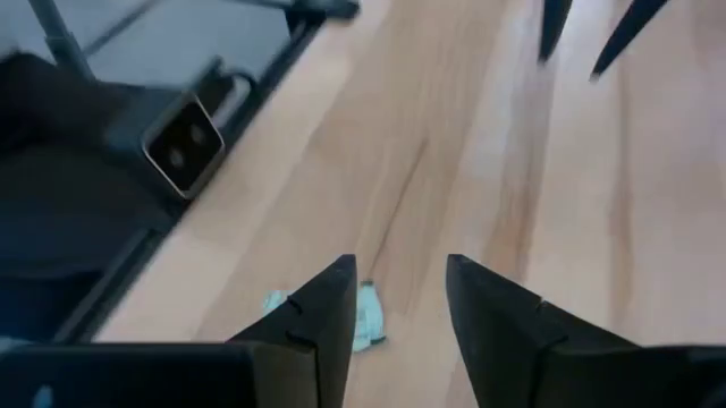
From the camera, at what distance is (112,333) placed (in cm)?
16.8

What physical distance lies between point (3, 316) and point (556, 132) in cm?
31.6

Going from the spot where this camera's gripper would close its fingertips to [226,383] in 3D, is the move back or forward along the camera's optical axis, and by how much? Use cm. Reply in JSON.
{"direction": "back", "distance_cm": 7.4}

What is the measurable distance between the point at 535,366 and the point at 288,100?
23.0 cm

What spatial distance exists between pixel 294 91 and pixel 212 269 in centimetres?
13.6

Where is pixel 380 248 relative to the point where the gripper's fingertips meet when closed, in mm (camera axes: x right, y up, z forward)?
(-2, -3, 78)

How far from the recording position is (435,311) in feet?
0.552

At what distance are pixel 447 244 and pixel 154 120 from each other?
15.4 cm

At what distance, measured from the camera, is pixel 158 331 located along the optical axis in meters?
0.168

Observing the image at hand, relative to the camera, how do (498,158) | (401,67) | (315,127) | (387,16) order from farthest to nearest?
(387,16) → (401,67) → (315,127) → (498,158)

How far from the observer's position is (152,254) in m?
0.190

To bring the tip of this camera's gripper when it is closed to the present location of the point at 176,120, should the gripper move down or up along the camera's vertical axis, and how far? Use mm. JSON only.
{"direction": "up", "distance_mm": 61}

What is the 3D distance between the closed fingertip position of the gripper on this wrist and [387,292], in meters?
0.069

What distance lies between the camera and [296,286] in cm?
17.8

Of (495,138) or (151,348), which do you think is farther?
(495,138)

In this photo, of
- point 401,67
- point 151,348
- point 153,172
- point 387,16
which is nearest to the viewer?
point 151,348

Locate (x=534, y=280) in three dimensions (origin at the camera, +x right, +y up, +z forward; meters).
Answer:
(0.081, -0.036, 0.174)

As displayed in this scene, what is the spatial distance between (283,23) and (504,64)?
0.631 ft

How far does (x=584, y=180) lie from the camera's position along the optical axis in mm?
205

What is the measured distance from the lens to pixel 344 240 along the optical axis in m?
0.190

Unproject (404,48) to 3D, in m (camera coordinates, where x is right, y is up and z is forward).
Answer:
(0.030, 0.120, 0.278)

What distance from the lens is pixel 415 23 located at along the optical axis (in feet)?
0.968

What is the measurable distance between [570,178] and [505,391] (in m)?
0.169

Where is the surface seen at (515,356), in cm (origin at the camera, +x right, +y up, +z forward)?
(2.8, -2.8, 6.7)

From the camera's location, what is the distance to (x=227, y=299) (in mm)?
175

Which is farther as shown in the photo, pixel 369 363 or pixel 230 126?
pixel 230 126

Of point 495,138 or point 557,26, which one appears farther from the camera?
point 495,138
